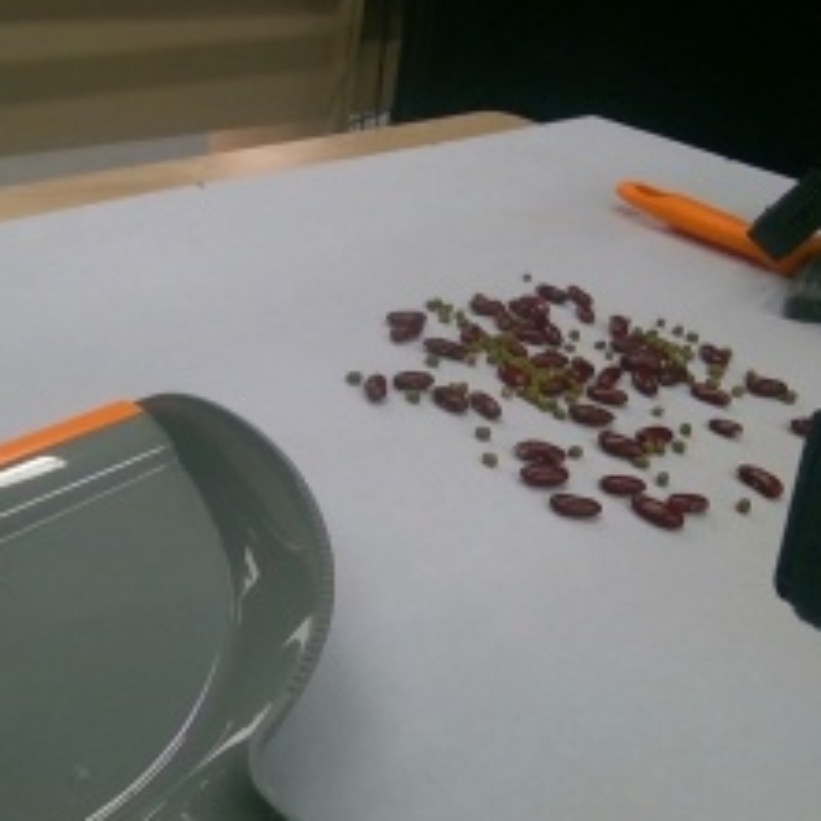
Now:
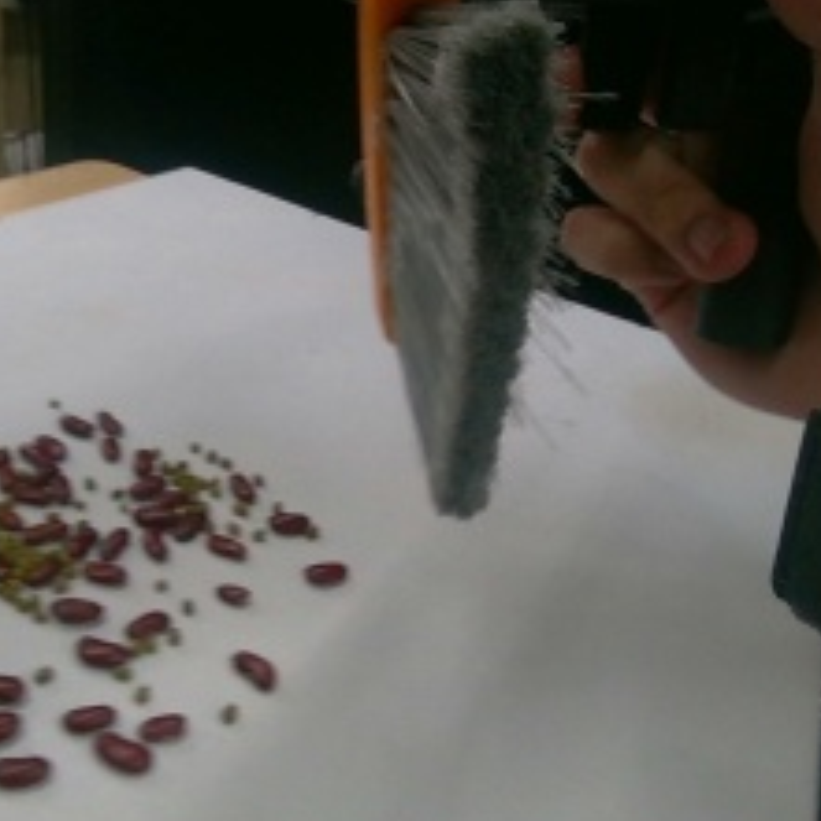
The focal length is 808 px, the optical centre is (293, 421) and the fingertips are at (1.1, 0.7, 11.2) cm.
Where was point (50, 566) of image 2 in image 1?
[560, 383]
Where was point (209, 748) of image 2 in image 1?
[728, 526]
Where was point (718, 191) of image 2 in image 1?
out of view
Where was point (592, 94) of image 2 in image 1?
out of view
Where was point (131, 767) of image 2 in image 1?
[666, 522]
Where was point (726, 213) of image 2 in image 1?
out of view
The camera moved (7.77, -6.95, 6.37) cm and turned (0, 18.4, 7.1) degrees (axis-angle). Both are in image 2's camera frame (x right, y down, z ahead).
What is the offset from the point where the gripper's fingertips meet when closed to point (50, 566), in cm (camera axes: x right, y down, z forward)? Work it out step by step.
Match in image 1: (560, 383)
Lens distortion: small
Corrected for the turn = (560, 383) rotated by (0, -18.4, -7.1) degrees = (286, 369)
Disparity in x = 286 - 50 = 236 px
Pixels from centre = 286 - 293 = -7 px
Depth = (focal length × move right - pixels from centre × move ahead) / disparity = (808 × 7.77 - (-7) × 6.37) / 236 = (6278.16 - (-44.59)) / 236 = 6322.75 / 236 = 26.8 cm
Right of the camera = (x - centre x) × depth / focal length = (50 - 293) × 26.8 / 808 = -8.1 cm
Down from the camera = (y - centre y) × depth / focal length = (566 - 421) × 26.8 / 808 = 4.8 cm
From the fingertips = (right, down, depth) - fingertips = (-8.1, 4.8, 26.8) - (1.1, 0.7, 11.2) = (-9.2, 4.1, 15.6) cm
If I closed now, would that point be between the fingertips? no
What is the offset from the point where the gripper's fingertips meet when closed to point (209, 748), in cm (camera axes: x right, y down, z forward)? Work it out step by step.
Match in image 1: (728, 526)
Lens distortion: small
Corrected for the turn = (728, 526) rotated by (0, -18.4, -7.1) degrees = (443, 481)
Disparity in y = 481 - 748 = -267 px
Pixels from centre = 481 - 421 = 60 px
Depth = (focal length × move down - pixels from centre × move ahead) / disparity = (808 × (-6.95) - 60 × 6.37) / (-267) = (-5615.6 - 382.2) / (-267) = -5997.8 / (-267) = 22.5 cm
Right of the camera = (x - centre x) × depth / focal length = (209 - 293) × 22.5 / 808 = -2.3 cm
Down from the camera = (y - centre y) × depth / focal length = (748 - 421) × 22.5 / 808 = 9.1 cm
From the fingertips = (right, down, depth) - fingertips = (-2.3, 9.1, 22.5) - (1.1, 0.7, 11.2) = (-3.4, 8.4, 11.3) cm
If I closed now, would that point be between the fingertips? no
